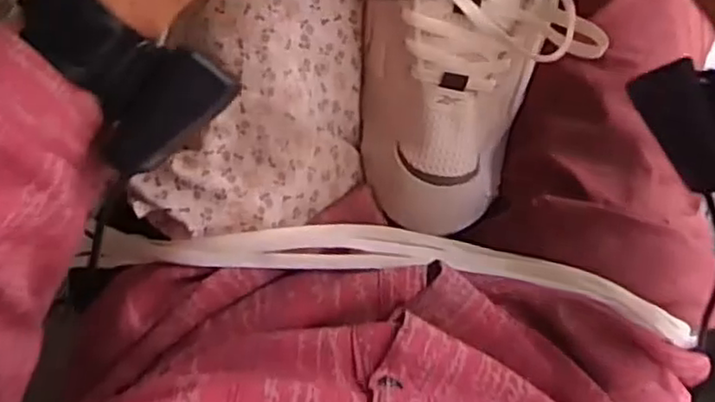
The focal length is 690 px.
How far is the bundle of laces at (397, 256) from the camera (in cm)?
41.2
